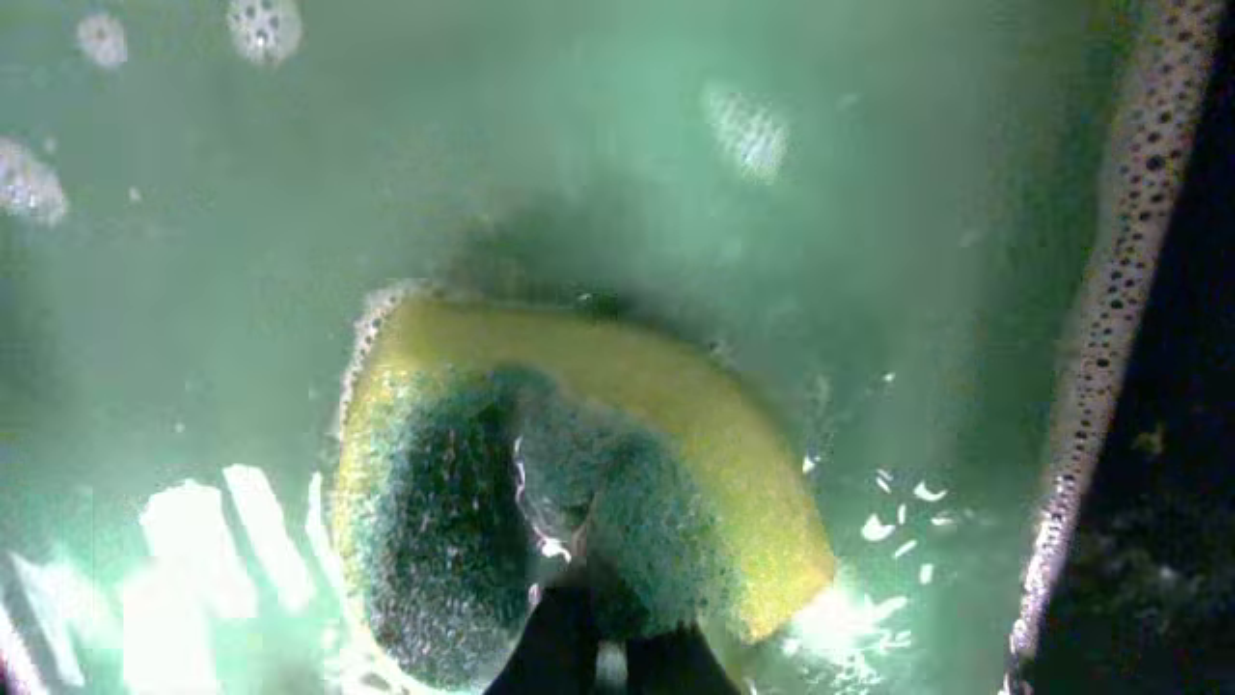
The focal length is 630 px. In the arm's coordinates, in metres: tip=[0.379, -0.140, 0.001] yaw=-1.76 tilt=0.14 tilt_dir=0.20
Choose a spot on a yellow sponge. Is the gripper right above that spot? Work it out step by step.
Yellow sponge: pixel (577, 481)
Going straight down, the gripper lands at: (617, 541)
Offset right in the picture ≈ -0.005 m
Offset up in the picture ≈ 0.019 m
Picture right, in the arm's axes = (cos(yaw), sin(yaw)) = (cos(-1.76), sin(-1.76)) = (-0.188, -0.982)
Picture up, in the arm's axes = (-sin(yaw), cos(yaw)) = (0.982, -0.188)
Move = offset right * picture right + offset up * picture up = -0.005 * (-0.188, -0.982) + 0.019 * (0.982, -0.188) = (0.020, 0.001) m
Target = tip + move = (0.379, -0.140) + (0.020, 0.001) = (0.399, -0.139) m
Length of the move = sqrt(0.020^2 + 0.001^2) = 0.02002 m
Lined up (within 0.02 m)? 0.02002 >= 0.02, so no
